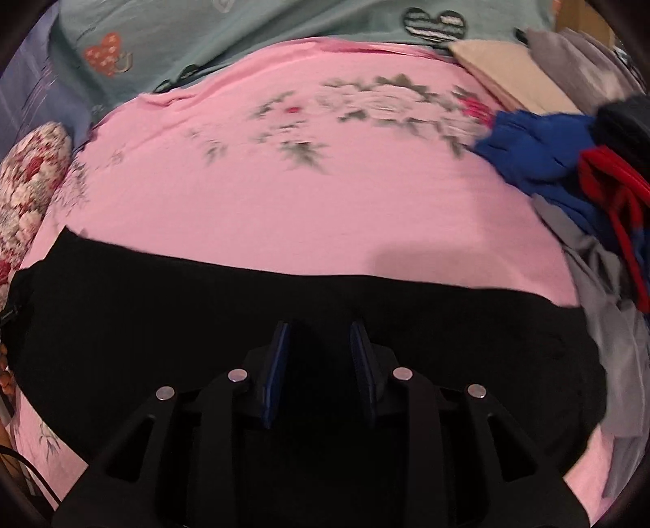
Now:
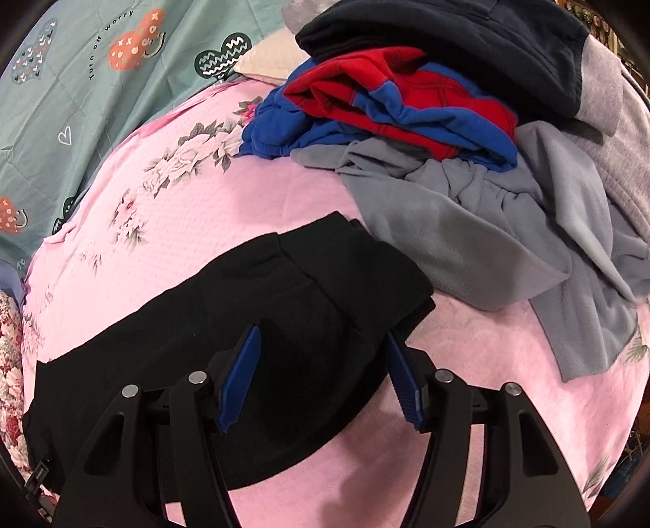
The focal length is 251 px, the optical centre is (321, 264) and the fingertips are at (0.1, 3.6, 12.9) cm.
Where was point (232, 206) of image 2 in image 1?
[473, 212]
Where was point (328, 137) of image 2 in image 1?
[573, 211]
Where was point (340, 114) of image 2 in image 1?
[617, 223]
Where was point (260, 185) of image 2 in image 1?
[502, 208]
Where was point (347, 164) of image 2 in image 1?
[581, 254]
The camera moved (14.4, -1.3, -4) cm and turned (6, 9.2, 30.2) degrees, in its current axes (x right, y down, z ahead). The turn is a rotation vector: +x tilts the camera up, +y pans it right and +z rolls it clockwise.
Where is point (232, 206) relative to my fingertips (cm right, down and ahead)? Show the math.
Same point in image 1: (473, 212)
Lens distortion: too large to triangulate
Depth ≈ 22.5 cm
Right of the camera ≈ -8.5 cm
Down from the camera ≈ -5.6 cm
From the fingertips = (right, down, depth) − fingertips = (-8.5, -5.6, 22.5) − (0.1, 3.6, 12.9) = (-8.6, -9.2, 9.6) cm
Between the fingers? no
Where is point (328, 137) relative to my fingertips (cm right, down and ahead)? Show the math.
Same point in image 1: (573, 211)
Lens distortion: too large to triangulate
Depth ≈ 20.9 cm
Right of the camera ≈ 0.6 cm
Down from the camera ≈ -11.7 cm
From the fingertips = (right, down, depth) − fingertips = (0.6, -11.7, 20.9) − (0.1, 3.6, 12.9) = (0.5, -15.3, 8.0) cm
Between the fingers? no
